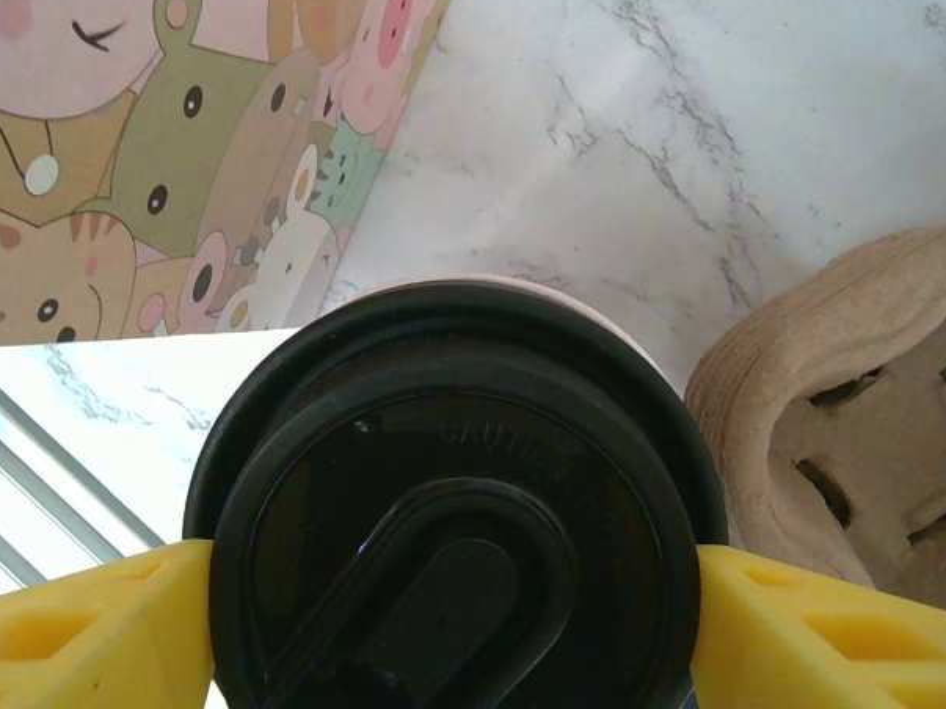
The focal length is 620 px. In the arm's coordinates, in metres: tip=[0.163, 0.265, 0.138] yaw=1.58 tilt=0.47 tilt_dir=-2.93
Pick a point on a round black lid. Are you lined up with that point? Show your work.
Round black lid: pixel (449, 505)
Spot straight below the gripper: (451, 572)
Error right in the picture ≈ 0.001 m
Error up in the picture ≈ 0.013 m
Picture right, in the arm's axes = (cos(yaw), sin(yaw)) = (cos(1.58), sin(1.58)) = (-0.009, 1.000)
Picture up, in the arm's axes = (-sin(yaw), cos(yaw)) = (-1.000, -0.009)
Move = error right × picture right + error up × picture up = 0.001 × (-0.009, 1.000) + 0.013 × (-1.000, -0.009) = (-0.013, 0.001) m
Goal = tip + move = (0.163, 0.265) + (-0.013, 0.001) = (0.150, 0.266) m
Length of the move = √((-0.013)² + 0.001²) = 0.013 m
Lined up (within 0.02 m)? 0.013 < 0.02, so yes
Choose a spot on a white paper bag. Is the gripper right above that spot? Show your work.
White paper bag: pixel (181, 145)
Spot straight below the gripper: (451, 572)
Error right in the picture ≈ -0.048 m
Error up in the picture ≈ 0.068 m
Picture right, in the arm's axes = (cos(yaw), sin(yaw)) = (cos(1.58), sin(1.58)) = (-0.009, 1.000)
Picture up, in the arm's axes = (-sin(yaw), cos(yaw)) = (-1.000, -0.009)
Move = error right × picture right + error up × picture up = -0.048 × (-0.009, 1.000) + 0.068 × (-1.000, -0.009) = (-0.068, -0.049) m
Goal = tip + move = (0.163, 0.265) + (-0.068, -0.049) = (0.095, 0.216) m
Length of the move = √((-0.068)² + (-0.049)²) = 0.084 m
Lined up (within 0.02 m)? 0.084 ≥ 0.02, so no
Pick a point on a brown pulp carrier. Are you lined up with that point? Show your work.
Brown pulp carrier: pixel (841, 411)
Spot straight below the gripper: (451, 572)
Error right in the picture ≈ 0.099 m
Error up in the picture ≈ 0.016 m
Picture right, in the arm's axes = (cos(yaw), sin(yaw)) = (cos(1.58), sin(1.58)) = (-0.009, 1.000)
Picture up, in the arm's axes = (-sin(yaw), cos(yaw)) = (-1.000, -0.009)
Move = error right × picture right + error up × picture up = 0.099 × (-0.009, 1.000) + 0.016 × (-1.000, -0.009) = (-0.017, 0.099) m
Goal = tip + move = (0.163, 0.265) + (-0.017, 0.099) = (0.146, 0.364) m
Length of the move = √((-0.017)² + 0.099²) = 0.100 m
Lined up (within 0.02 m)? 0.100 ≥ 0.02, so no
